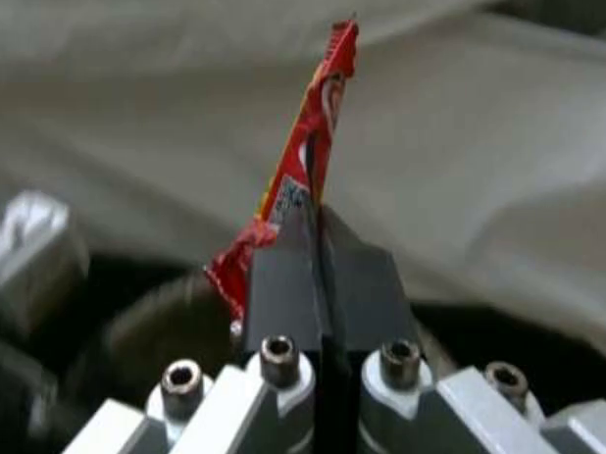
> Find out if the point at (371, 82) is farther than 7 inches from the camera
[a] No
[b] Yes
b
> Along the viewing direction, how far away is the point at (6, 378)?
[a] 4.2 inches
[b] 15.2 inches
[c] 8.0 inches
c
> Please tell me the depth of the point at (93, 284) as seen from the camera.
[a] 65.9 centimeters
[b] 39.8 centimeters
b
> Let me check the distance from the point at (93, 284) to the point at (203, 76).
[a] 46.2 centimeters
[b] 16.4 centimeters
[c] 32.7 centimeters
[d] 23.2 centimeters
b
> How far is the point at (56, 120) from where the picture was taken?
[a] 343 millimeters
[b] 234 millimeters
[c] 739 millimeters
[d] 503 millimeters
a
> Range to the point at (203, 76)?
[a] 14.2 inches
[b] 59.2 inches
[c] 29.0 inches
a
